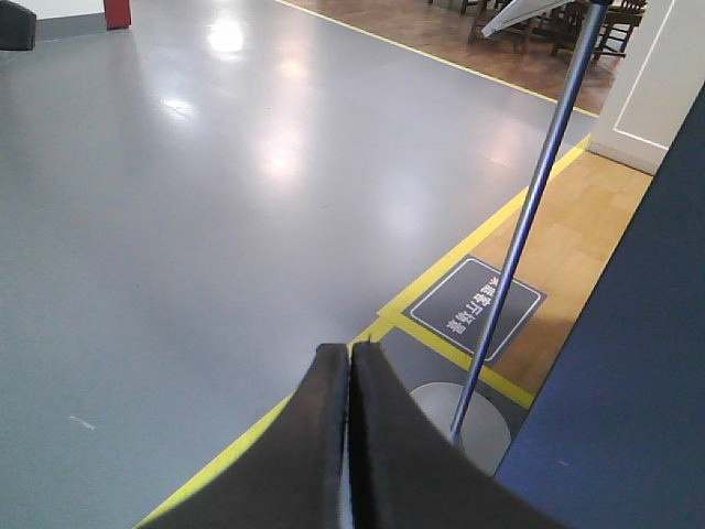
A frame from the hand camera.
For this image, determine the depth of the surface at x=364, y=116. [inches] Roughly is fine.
It's 111in away.
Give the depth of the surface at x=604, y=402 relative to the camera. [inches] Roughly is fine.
The surface at x=604, y=402 sits about 24in away.
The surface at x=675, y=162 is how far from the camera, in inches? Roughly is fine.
I'd say 19in.
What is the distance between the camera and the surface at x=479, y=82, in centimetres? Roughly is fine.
Roughly 348cm from the viewpoint.
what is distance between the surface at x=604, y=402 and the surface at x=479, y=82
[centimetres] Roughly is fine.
It's about 316cm.
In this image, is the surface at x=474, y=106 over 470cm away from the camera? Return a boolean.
false
